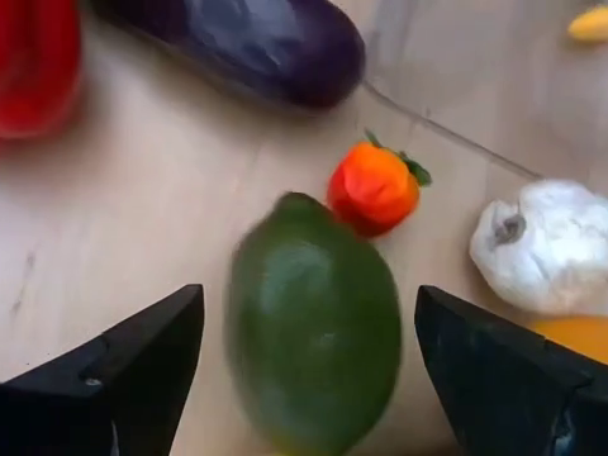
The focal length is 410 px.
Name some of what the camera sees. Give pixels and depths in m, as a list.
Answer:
- green fruit (313, 322): 0.102 m

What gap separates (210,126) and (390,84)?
0.077 meters

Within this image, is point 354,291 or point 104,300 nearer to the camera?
point 354,291

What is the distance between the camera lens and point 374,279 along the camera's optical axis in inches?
4.39

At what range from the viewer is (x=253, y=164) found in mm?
156

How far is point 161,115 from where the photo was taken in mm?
152

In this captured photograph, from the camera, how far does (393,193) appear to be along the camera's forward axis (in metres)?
0.134

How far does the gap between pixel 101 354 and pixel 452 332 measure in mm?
69

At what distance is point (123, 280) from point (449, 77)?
15.5 centimetres

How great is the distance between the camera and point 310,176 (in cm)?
15.9

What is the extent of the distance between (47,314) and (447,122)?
0.170 m

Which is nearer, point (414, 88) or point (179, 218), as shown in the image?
point (179, 218)

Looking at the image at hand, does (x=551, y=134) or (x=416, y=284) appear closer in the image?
(x=416, y=284)

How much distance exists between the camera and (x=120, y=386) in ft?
0.194

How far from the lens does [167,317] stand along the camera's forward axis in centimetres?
8.1

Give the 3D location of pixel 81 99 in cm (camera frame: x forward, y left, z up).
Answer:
(14.6, 8.2, 4.8)

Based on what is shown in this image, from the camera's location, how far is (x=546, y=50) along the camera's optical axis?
0.632 feet

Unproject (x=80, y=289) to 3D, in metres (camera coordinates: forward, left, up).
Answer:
(0.136, 0.077, -0.021)
